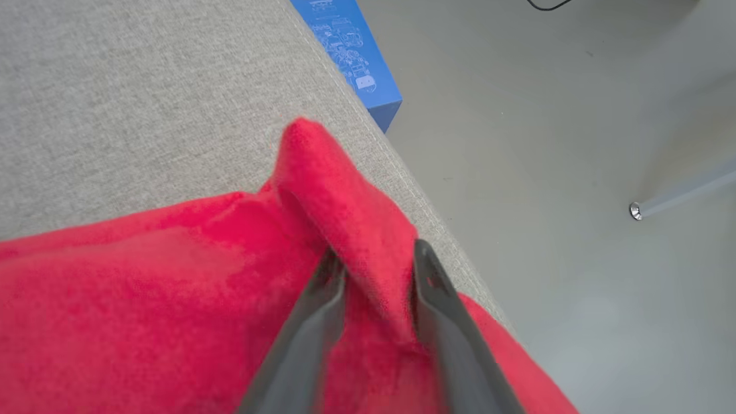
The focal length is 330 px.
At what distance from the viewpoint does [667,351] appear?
0.542m

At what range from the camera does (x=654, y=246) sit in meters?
0.600

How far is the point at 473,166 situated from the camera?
22.56 inches

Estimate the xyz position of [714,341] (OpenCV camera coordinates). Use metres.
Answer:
(0.631, 0.244, 0.561)

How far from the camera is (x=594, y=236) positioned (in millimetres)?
582

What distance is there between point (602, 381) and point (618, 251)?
0.743ft

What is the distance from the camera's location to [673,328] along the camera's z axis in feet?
1.828

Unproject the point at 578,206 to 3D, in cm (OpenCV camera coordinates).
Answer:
(38.3, -0.1, 59.3)

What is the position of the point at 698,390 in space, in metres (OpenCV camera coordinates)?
(0.569, 0.316, 0.526)

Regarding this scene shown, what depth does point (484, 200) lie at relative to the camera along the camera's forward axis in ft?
1.826

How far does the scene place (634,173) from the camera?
2.109 feet

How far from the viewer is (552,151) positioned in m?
0.616

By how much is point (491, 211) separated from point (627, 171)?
32.7 centimetres

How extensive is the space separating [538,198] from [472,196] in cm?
12.7

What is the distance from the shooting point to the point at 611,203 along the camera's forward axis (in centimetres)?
60.9
